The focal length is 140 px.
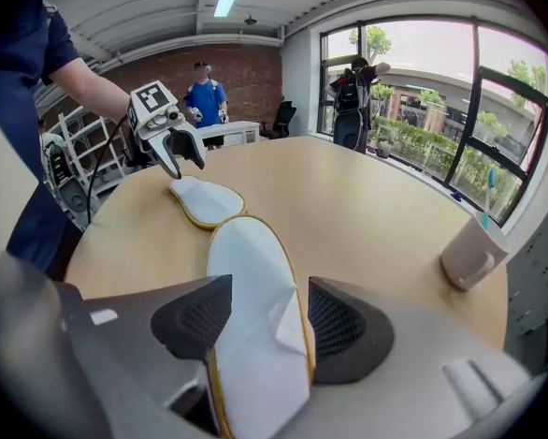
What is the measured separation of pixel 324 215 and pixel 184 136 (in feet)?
1.08

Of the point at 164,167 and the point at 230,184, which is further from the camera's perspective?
the point at 230,184

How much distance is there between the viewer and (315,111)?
2391 mm

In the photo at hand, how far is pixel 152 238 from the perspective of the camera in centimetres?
20.0

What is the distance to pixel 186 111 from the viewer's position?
2192mm

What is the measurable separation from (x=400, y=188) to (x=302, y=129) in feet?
10.17

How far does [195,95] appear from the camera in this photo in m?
1.25

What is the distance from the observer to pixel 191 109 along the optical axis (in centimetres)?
135.9

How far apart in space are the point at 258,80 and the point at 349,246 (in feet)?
12.71

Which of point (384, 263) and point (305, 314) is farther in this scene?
point (384, 263)

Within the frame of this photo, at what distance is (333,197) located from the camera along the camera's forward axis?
28.2cm

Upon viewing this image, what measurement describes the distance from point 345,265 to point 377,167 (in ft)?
1.44

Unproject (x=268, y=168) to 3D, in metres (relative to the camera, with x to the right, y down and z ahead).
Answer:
(-0.015, -0.147, 0.392)

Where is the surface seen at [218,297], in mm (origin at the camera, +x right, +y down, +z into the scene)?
(-35, 51, 82)

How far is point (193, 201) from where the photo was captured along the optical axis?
0.25 meters

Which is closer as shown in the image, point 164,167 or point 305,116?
point 164,167

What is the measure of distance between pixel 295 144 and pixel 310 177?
34.5cm

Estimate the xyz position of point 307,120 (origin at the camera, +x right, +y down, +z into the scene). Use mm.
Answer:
(707, -2063, 2498)

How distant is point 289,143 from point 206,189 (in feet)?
1.64

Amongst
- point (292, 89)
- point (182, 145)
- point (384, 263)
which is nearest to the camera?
point (384, 263)

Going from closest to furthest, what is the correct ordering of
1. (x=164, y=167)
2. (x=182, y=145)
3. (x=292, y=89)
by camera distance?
(x=164, y=167) < (x=182, y=145) < (x=292, y=89)

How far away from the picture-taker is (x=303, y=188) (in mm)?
309

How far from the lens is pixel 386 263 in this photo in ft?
0.54
